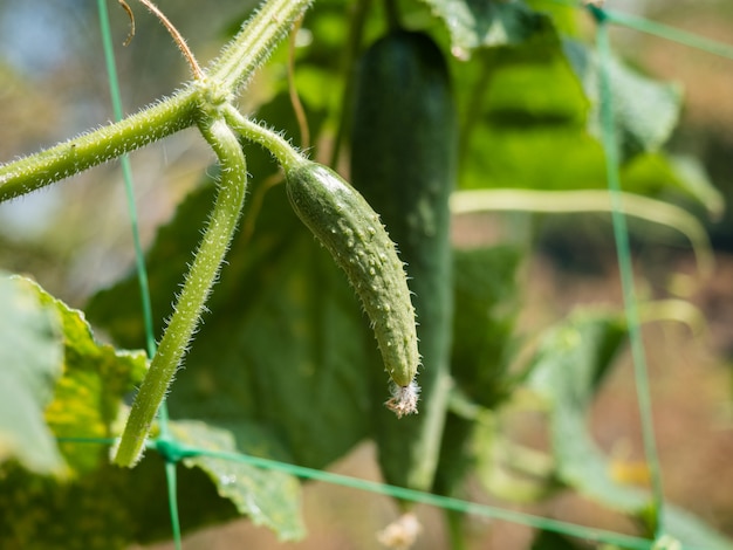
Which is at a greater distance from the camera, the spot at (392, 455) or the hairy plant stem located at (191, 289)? spot at (392, 455)
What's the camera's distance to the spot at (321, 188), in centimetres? 34.1
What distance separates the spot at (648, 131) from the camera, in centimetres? 48.6
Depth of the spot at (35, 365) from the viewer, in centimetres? 26.1
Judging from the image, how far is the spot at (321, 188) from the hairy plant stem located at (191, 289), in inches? 1.6
